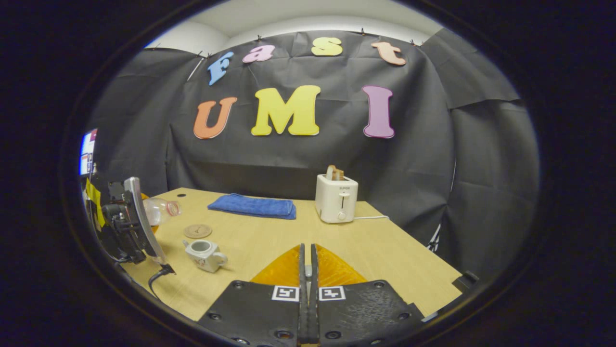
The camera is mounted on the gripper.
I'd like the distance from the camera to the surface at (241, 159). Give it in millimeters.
Around 799 mm.
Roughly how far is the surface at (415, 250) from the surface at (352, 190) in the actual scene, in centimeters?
Around 30.4 cm.
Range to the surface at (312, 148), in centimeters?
Around 73.2 cm.
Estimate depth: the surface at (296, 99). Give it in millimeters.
Around 685 mm.
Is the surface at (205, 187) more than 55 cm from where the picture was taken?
Yes.
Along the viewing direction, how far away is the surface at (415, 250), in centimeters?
Around 32.5 cm.
